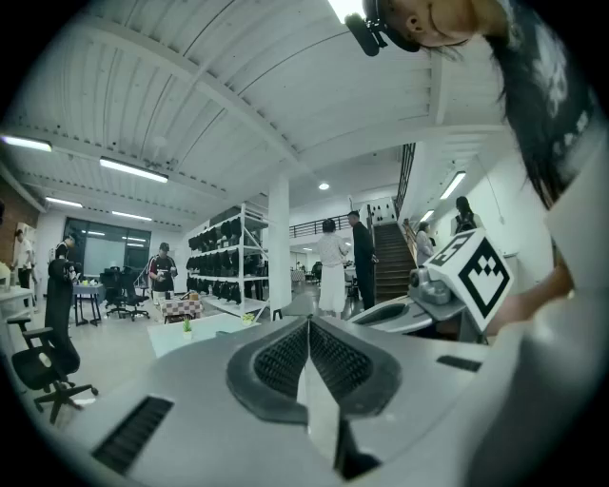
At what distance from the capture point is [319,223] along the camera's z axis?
784.7 centimetres

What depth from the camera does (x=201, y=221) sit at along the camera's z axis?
13.572ft

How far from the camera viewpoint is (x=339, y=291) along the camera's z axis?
6.393 ft

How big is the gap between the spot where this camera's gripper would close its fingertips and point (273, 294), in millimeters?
1973

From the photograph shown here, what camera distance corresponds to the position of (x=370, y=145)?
1603mm

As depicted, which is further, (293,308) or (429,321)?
(293,308)

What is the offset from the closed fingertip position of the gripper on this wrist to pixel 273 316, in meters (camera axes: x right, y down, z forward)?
(-0.401, 0.841, 1.518)

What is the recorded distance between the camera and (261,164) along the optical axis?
2.272m

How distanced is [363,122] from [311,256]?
24.787 feet

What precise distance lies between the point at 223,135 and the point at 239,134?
235 millimetres

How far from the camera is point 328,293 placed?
1.967m

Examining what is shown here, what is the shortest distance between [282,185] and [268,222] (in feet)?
2.165

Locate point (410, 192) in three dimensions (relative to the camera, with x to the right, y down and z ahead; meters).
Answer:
(2.838, -1.384, 3.257)

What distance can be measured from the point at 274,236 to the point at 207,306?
283.4 cm

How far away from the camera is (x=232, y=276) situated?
7.323ft

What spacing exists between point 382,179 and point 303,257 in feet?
19.525

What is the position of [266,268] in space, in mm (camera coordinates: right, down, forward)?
(-585, 381, 2105)

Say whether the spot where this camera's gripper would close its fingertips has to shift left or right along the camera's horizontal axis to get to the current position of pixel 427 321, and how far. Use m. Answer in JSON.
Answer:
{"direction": "right", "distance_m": 0.102}

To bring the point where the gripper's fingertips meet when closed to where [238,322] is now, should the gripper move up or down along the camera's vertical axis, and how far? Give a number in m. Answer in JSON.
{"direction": "down", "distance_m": 0.506}

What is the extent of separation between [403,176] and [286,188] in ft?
12.873

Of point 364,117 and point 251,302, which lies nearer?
point 364,117

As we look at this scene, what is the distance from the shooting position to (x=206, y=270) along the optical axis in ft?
8.013

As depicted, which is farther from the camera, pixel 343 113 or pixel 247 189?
pixel 247 189

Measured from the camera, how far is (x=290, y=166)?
7.145ft

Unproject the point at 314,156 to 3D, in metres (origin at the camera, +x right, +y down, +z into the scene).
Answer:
(0.134, -1.331, 1.986)

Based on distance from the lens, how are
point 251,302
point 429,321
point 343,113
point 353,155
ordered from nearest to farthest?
point 429,321, point 343,113, point 353,155, point 251,302

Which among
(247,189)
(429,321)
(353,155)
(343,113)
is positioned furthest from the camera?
(247,189)
